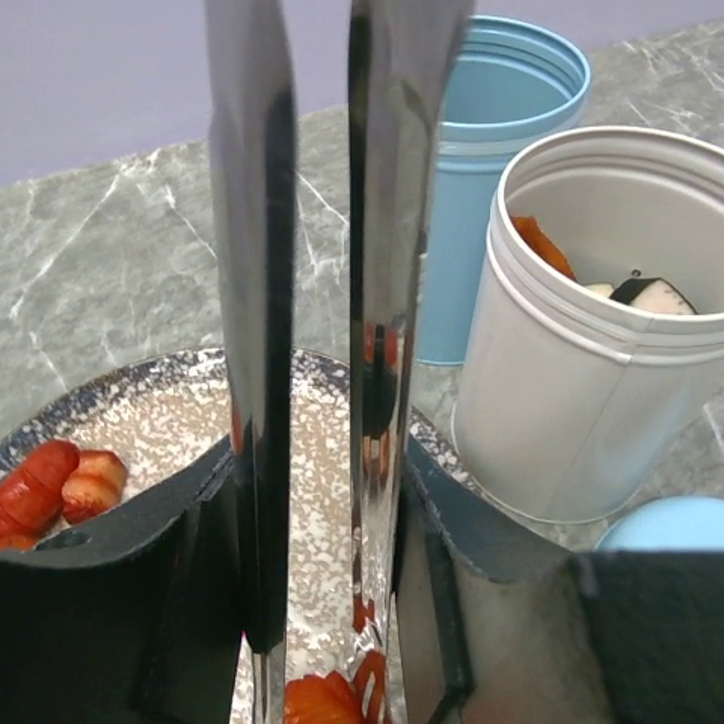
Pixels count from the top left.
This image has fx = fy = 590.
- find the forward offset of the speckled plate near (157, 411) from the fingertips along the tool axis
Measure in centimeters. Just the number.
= 10.7
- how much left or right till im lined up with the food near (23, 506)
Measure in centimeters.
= 14.4 left
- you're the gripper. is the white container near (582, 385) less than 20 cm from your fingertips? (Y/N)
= Y.
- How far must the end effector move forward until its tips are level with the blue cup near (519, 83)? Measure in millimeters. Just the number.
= 230
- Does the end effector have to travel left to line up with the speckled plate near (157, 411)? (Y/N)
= Y.
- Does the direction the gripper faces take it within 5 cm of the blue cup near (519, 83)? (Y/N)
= N.
